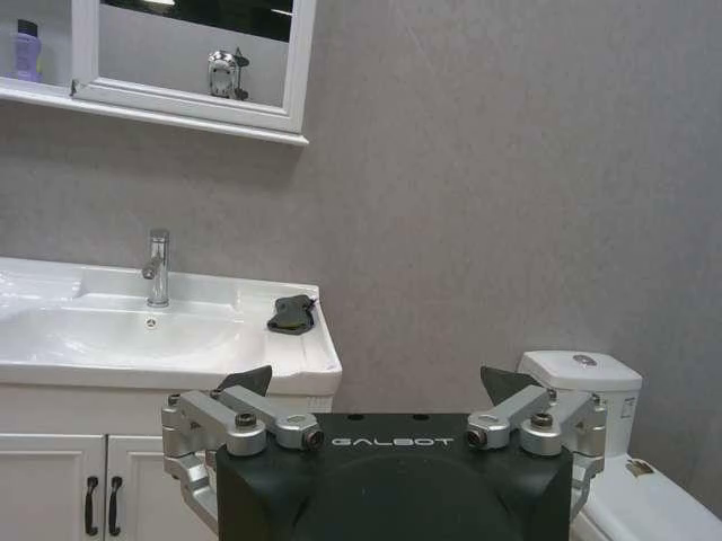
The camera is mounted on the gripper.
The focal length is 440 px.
Q1. Can you see the towel?
A1. yes

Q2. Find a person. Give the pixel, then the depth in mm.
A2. I don't see the person anywhere in the frame.

